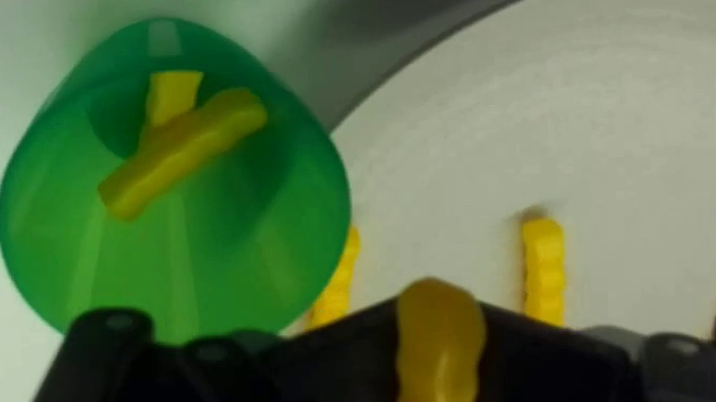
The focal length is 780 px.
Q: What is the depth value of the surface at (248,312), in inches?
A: 7.8 inches
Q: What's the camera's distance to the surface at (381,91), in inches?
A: 8.3 inches
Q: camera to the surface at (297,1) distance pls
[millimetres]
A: 228 millimetres
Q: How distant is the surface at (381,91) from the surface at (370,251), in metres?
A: 0.078 metres
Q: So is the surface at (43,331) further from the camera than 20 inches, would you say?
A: no
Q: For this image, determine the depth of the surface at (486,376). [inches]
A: 5.8 inches
